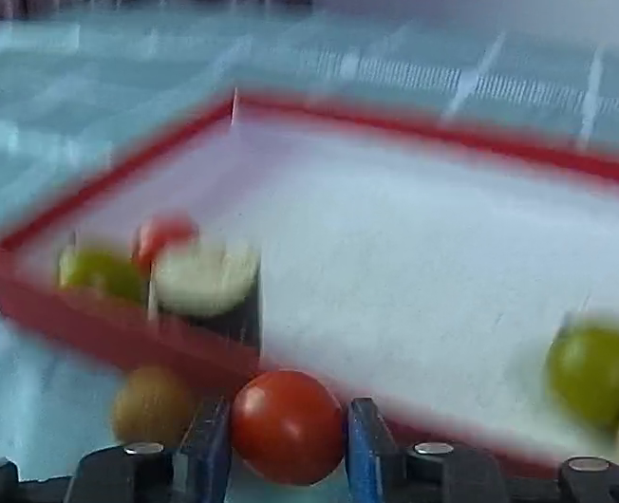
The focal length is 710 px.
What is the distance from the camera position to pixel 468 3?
1179 millimetres

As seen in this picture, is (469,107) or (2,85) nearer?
(469,107)

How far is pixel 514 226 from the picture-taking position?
1.028ft

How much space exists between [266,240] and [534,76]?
315 mm

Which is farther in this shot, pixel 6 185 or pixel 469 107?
pixel 469 107

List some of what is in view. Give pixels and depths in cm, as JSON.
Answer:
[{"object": "green tomato", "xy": [597, 375], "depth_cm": 19.6}, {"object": "brownish-green fruit", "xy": [152, 402], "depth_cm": 19.5}, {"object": "red tomato", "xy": [286, 427], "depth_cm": 12.4}, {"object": "red box", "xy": [579, 174], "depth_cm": 31.7}]

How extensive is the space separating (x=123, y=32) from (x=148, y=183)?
36.5cm

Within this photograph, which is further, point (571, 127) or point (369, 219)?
point (571, 127)

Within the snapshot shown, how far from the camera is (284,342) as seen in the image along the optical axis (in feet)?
0.812

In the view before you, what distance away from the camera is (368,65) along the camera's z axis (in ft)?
1.743

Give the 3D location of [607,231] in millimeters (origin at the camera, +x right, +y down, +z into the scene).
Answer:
(137, -9, 308)

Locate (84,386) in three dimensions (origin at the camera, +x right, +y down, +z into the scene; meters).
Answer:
(-0.076, 0.046, 0.228)

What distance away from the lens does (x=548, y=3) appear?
42.63 inches

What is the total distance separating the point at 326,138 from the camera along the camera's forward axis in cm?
36.6

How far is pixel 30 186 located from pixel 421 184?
20.3 centimetres

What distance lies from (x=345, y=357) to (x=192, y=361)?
0.060m

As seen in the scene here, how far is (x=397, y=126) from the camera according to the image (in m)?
0.350

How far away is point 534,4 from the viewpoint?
1101 mm
